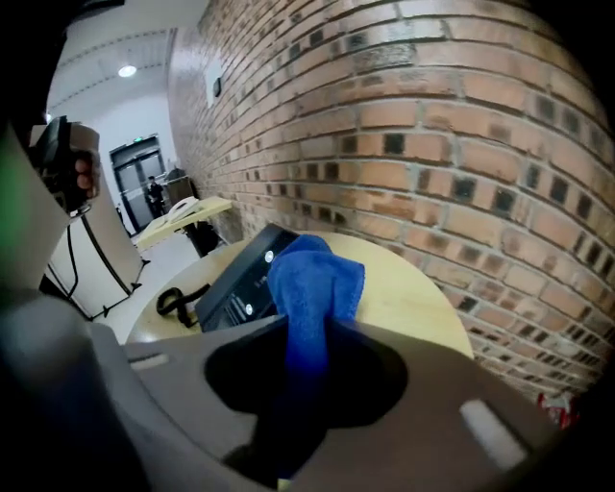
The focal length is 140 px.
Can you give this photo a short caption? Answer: Blue cloth above a round table
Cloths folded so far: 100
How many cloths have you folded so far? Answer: 100 cloths
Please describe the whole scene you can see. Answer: A blue cloth is in front of my gripper, over a round, pale table that also holds a dark box-like object and a black cord. A brick wall runs along the right side. On the left, a white room stretches back past another pale table to a dark-framed door, with someone or something dark near it.
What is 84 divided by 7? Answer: 12
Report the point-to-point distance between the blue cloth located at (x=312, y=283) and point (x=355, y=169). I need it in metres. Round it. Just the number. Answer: 0.30
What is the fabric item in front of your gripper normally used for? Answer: Wiping and cleaning surfaces
